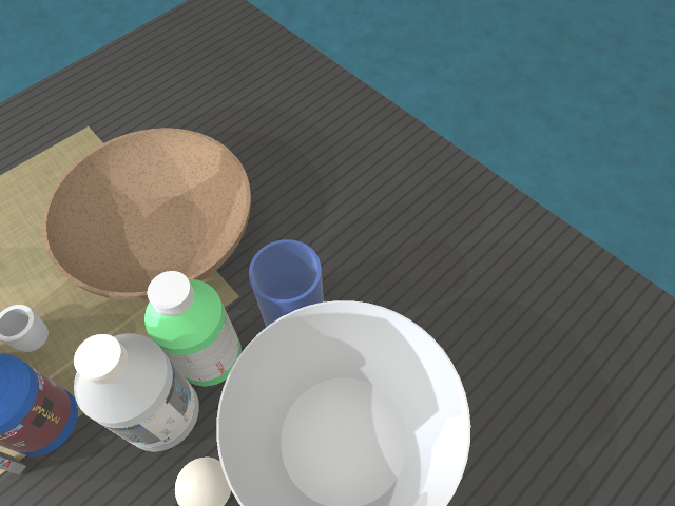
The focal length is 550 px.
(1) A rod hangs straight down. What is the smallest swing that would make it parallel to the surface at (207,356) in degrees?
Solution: around 0°
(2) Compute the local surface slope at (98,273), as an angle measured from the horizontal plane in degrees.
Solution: around 36°
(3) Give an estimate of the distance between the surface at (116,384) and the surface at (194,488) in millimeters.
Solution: around 104 millimetres
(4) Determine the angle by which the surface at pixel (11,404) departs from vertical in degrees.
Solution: around 35°
